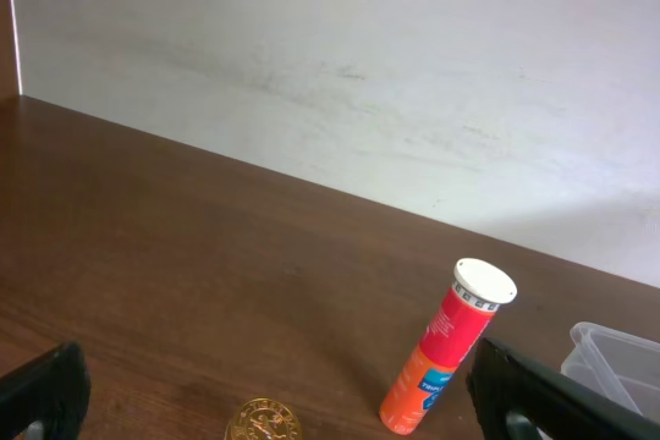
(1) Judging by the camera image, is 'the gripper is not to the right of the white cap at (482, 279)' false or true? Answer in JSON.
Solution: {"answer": "true"}
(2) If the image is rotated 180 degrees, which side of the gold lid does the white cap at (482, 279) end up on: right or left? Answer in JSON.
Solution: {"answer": "left"}
